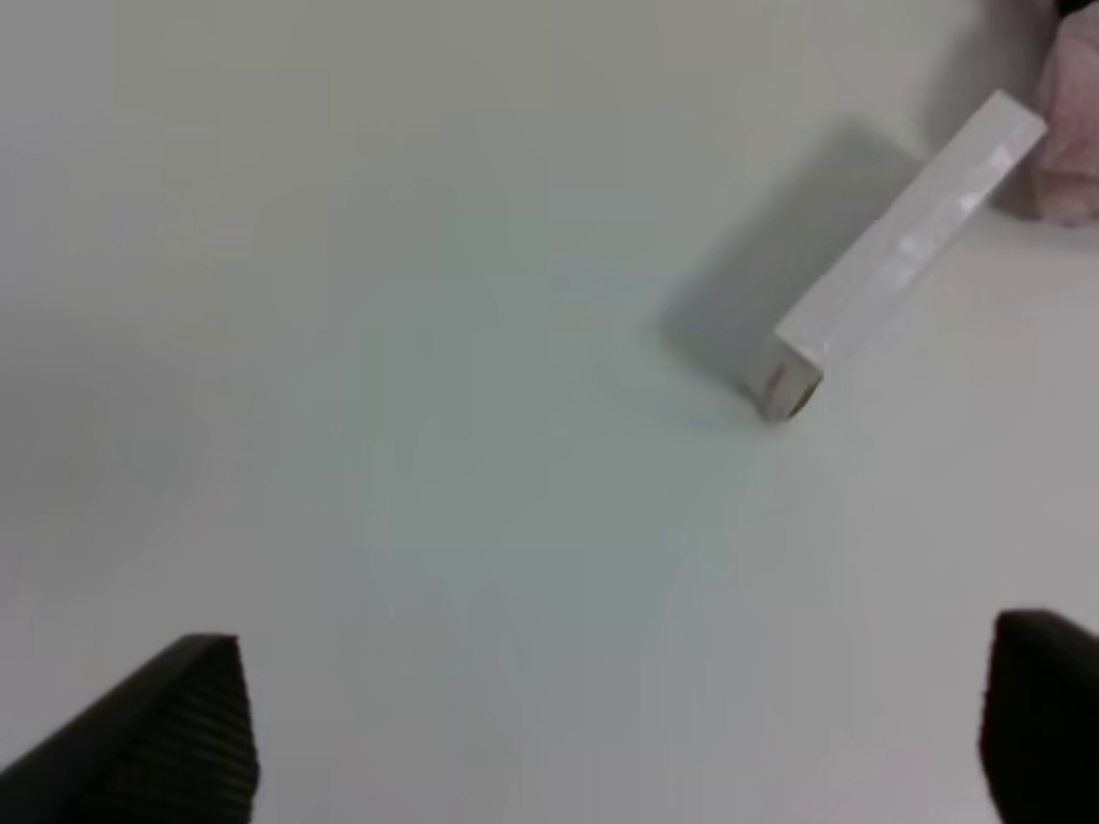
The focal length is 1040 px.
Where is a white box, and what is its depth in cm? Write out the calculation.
Location: (904, 260)
Opposite edges: (756, 400), (1029, 110)
Size in pixels = √((1029 − 756)² + (400 − 110)²) = 398 px
Physical size ≈ 17.3 cm
Depth = focal length × physical size ÷ size in pixels = 1040 × 17.3 ÷ 398 = 45.2 cm
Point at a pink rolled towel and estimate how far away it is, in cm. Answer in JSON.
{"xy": [1070, 121], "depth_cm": 46.6}
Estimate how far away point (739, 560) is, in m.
0.477
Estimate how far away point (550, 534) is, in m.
0.479
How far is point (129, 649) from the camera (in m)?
0.458
